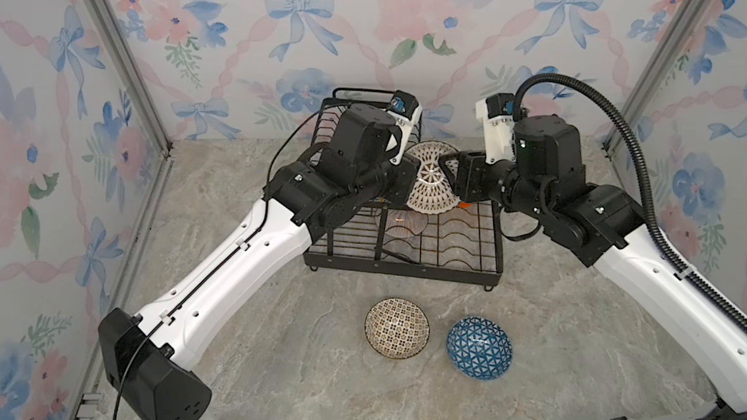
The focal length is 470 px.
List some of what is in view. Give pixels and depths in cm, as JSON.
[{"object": "blue triangle pattern bowl", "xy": [478, 346], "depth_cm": 88.3}]
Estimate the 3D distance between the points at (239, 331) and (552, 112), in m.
0.910
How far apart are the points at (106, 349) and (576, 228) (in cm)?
48.7
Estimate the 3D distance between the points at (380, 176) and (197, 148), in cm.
77.8
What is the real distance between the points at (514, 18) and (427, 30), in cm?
18.3
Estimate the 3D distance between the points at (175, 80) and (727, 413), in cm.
114.0
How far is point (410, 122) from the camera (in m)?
0.635
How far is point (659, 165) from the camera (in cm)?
109.0
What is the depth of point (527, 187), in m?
0.573
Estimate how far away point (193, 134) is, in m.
1.240
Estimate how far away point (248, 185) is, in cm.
113.7
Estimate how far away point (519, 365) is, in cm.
87.4
